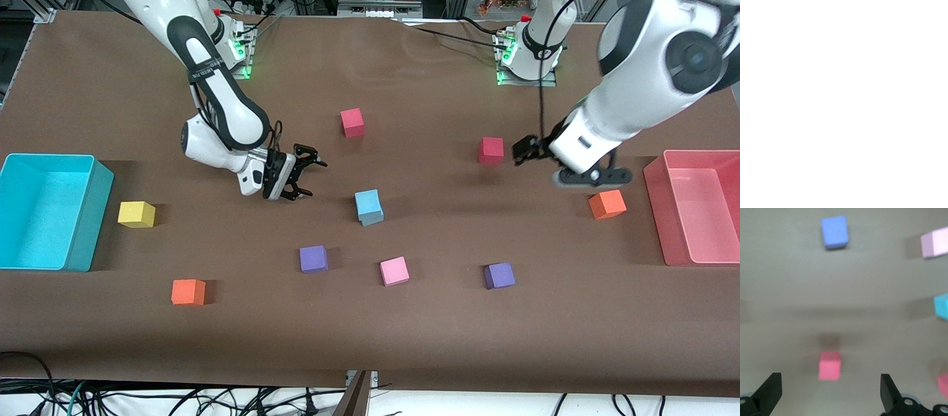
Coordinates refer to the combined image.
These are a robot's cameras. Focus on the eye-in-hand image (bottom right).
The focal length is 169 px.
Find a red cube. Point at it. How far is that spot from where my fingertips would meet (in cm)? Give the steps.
Where the fingertips would meet: at (831, 377), depth ≈ 16.4 cm
Red cube: at (829, 365), depth ≈ 48.2 cm
Ahead = object depth - fingertip depth = 48.2 - 16.4 = 31.8 cm
Right of the fingertips ≈ -2.5 cm
Down from the fingertips ≈ 8.6 cm
Total distance = sqrt(ahead^2 + right^2 + down^2) = sqrt(31.8^2 + (-2.5)^2 + 8.6^2) = 33.0 cm
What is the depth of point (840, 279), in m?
0.487
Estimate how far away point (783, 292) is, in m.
0.484
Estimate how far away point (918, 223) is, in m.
0.466
